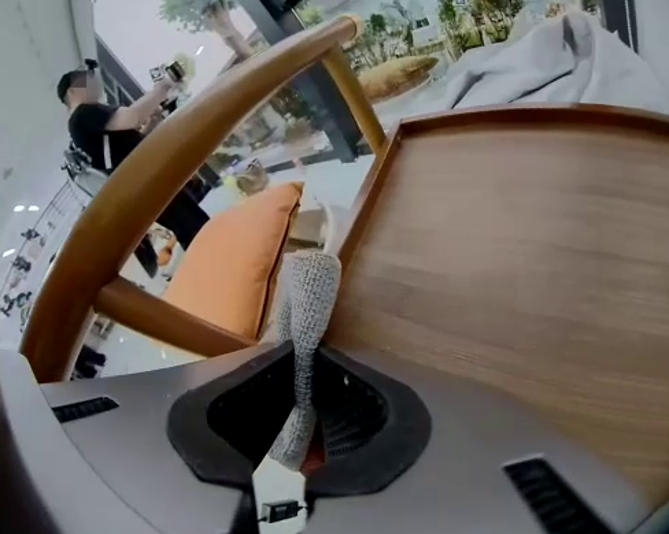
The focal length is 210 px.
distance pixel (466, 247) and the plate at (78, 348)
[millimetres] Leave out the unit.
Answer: No plate visible
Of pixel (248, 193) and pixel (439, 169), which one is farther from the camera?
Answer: pixel (248, 193)
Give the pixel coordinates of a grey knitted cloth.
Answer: (309, 292)
